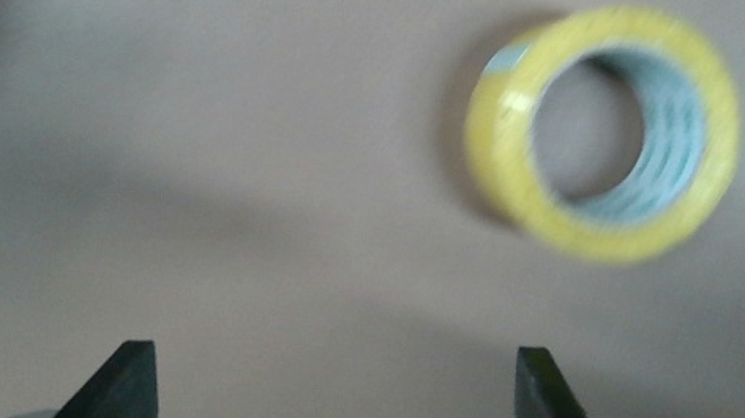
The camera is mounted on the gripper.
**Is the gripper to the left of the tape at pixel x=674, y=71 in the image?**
yes

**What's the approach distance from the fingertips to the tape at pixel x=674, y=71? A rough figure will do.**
~4 inches

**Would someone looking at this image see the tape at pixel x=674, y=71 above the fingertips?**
yes

